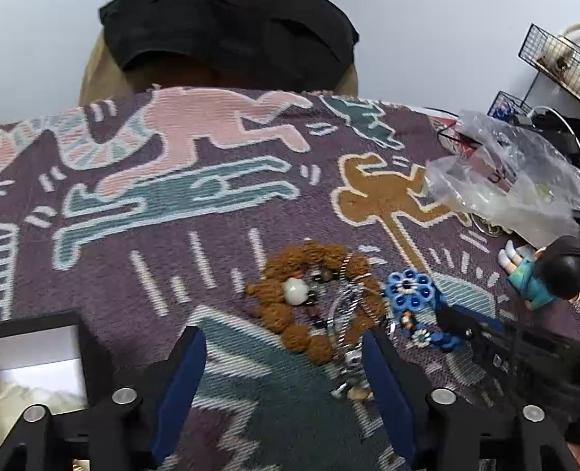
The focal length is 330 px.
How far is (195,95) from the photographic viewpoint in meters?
0.348

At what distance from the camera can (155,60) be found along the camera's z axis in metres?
0.437

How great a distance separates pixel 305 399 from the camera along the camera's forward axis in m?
0.182

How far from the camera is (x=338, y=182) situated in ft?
1.079

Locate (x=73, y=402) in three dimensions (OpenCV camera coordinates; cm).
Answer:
(-12.2, 9.3, 13.7)

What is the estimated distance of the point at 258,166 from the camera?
32.0cm

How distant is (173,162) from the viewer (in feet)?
0.987

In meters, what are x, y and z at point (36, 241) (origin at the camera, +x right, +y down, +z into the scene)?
(-0.206, 0.003, 0.208)

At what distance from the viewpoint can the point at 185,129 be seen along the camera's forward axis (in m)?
0.336

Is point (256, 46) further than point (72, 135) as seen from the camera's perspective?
Yes

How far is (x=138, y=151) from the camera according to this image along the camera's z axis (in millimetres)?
302

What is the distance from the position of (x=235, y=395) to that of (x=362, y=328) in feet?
0.295

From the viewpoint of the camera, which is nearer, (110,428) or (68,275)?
(110,428)

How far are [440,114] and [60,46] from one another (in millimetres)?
1521

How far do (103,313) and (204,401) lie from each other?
0.291ft

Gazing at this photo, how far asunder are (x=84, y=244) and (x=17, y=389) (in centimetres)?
12.3

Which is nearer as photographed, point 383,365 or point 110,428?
point 110,428

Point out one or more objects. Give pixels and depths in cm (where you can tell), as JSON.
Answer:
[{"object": "blue bracelet", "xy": [412, 297]}, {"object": "cloth", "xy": [195, 260], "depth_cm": 23.3}, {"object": "open box", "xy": [14, 372], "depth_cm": 13.8}, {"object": "brown bead bracelet", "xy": [306, 297]}]
